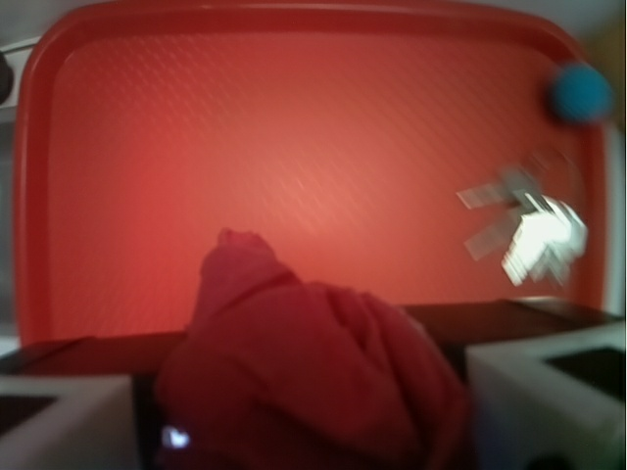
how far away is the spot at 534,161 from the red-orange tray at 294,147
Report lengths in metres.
0.173 metres
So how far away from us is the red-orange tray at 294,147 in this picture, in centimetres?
22.0 centimetres
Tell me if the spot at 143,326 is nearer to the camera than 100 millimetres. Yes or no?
no
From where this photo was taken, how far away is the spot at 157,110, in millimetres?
221 millimetres
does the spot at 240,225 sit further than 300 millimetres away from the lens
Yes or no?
no
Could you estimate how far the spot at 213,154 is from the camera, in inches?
8.7 inches
